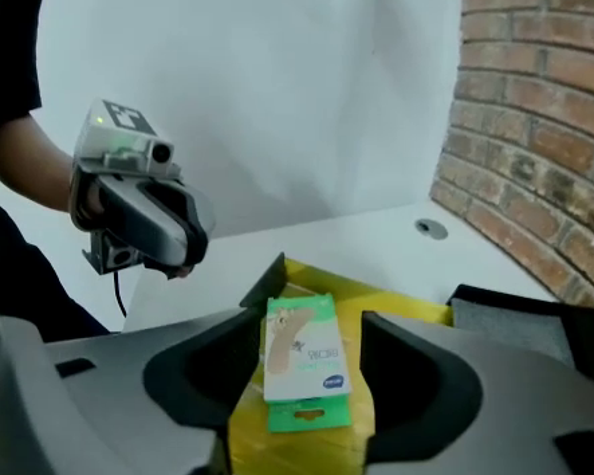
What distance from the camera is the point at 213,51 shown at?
220 mm

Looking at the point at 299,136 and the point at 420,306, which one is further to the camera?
the point at 299,136

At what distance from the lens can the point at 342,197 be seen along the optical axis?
0.39m

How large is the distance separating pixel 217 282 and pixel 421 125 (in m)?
0.46

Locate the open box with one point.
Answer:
(288, 468)

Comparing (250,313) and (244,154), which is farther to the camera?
(244,154)

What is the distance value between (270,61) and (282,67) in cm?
2.2

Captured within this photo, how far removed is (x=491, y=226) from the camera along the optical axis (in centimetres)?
28.3

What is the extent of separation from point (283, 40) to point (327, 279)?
35.2 centimetres

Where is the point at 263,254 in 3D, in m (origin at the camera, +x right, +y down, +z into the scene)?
(-0.053, 0.027, 0.322)

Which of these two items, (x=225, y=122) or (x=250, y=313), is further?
(x=225, y=122)

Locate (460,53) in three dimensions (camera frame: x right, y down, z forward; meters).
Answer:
(0.319, -0.358, 0.225)

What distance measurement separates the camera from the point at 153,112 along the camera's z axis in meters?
0.25

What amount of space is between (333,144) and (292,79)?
0.13m

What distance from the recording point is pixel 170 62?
0.21 metres

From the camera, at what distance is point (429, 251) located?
29.7 cm

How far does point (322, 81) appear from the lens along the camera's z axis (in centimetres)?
27.1

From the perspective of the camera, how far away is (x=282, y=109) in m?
0.29
